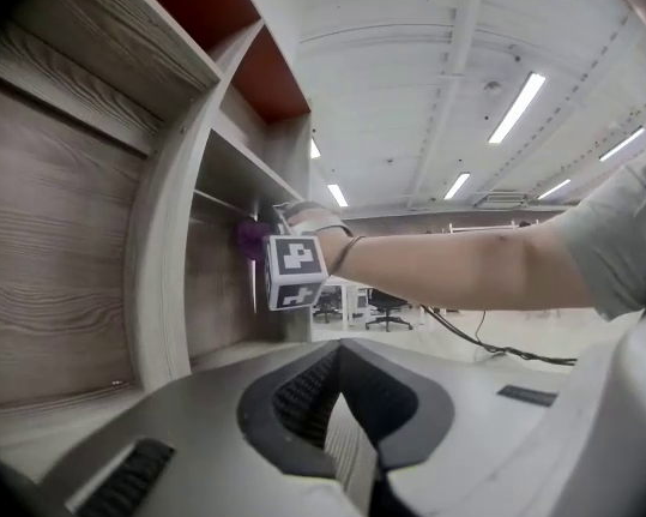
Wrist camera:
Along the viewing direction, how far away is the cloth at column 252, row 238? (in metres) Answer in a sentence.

I'd estimate 0.32 m.

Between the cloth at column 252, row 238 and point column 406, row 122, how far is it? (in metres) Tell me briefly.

Roughly 3.16 m in a straight line.

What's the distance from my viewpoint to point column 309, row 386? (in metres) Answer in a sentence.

That's 0.08 m.

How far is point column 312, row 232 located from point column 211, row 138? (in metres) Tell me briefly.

approx 0.17 m

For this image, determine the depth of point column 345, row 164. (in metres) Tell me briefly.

Roughly 3.36 m from the viewpoint.

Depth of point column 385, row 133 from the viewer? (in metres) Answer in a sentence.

I'd estimate 2.50 m.

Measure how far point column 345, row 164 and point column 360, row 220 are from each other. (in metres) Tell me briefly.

Roughly 2.01 m.

